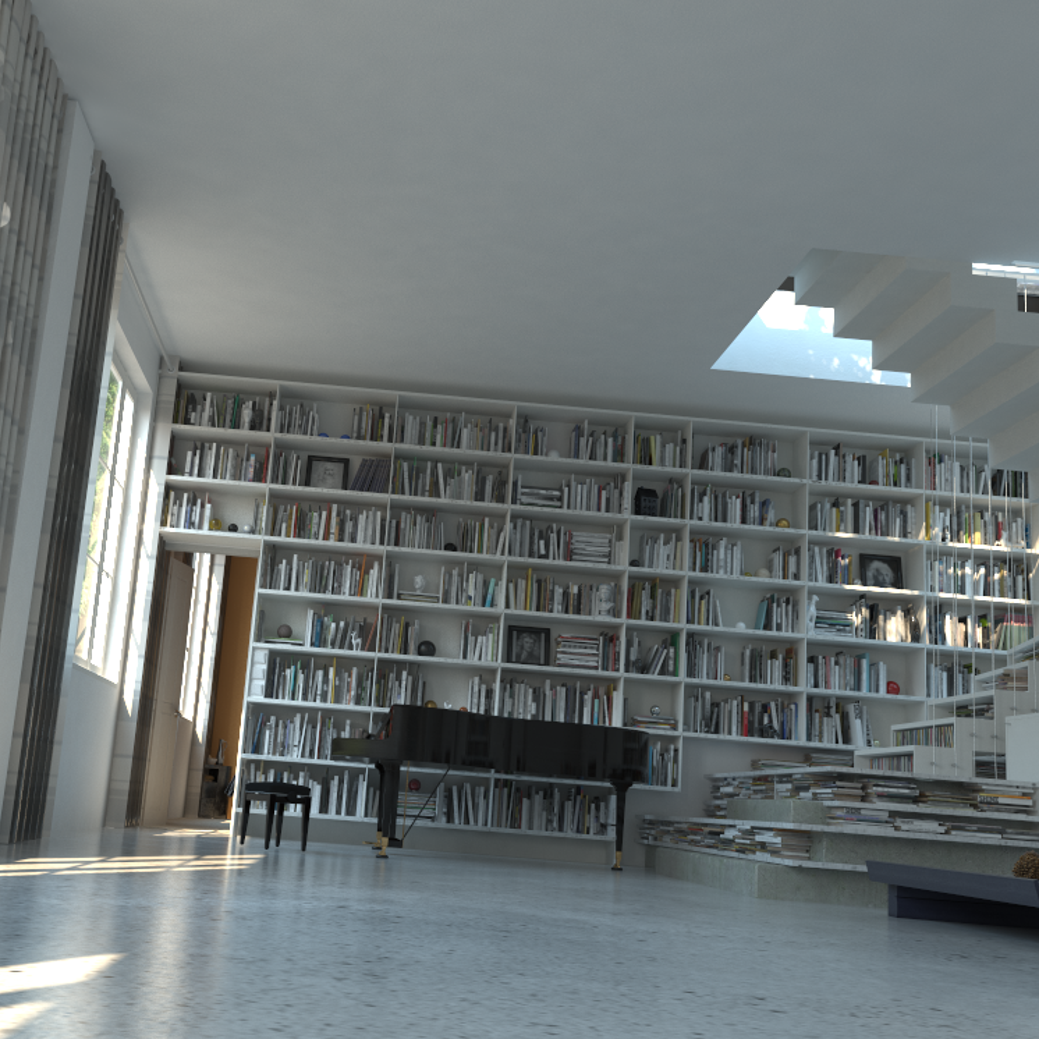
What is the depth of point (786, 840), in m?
5.87
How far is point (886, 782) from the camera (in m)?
6.48
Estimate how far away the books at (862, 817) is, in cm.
630.4
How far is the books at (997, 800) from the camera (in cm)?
647.4
